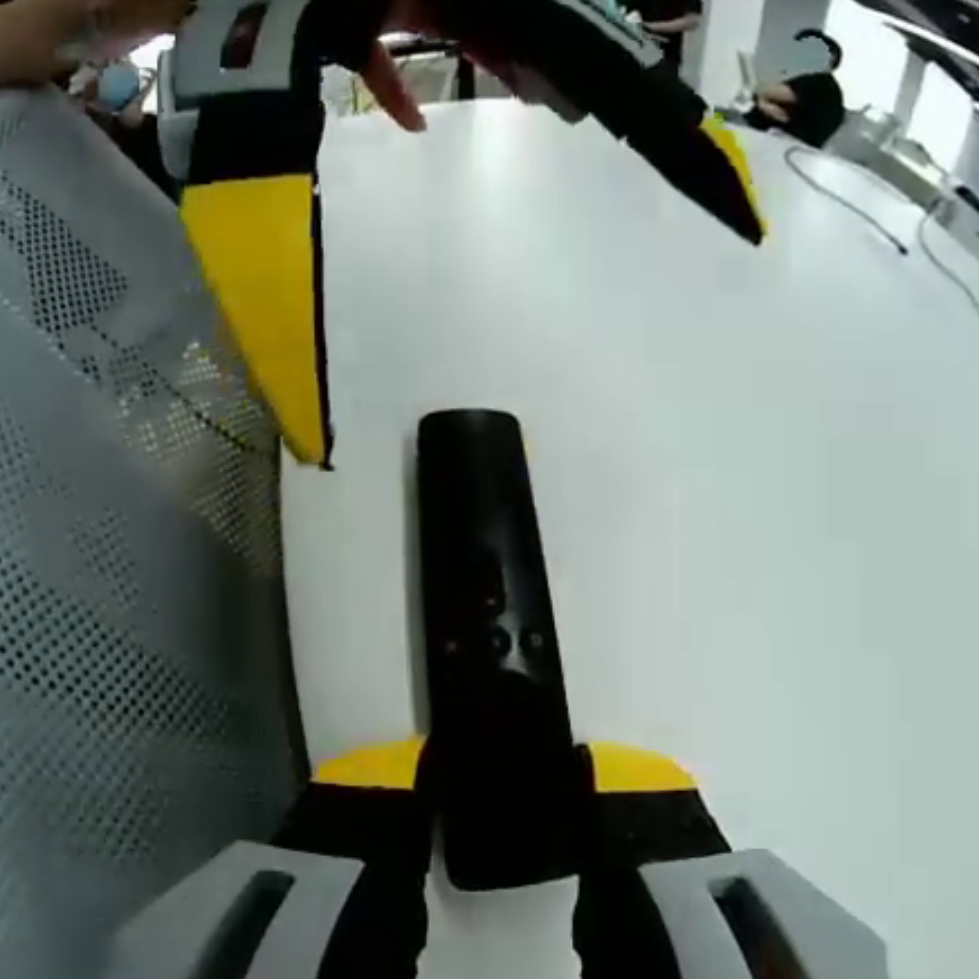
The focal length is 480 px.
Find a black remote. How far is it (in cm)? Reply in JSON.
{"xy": [501, 762], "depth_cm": 10.9}
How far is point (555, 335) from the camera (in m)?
0.213
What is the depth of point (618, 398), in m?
0.193
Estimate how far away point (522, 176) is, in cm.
32.6
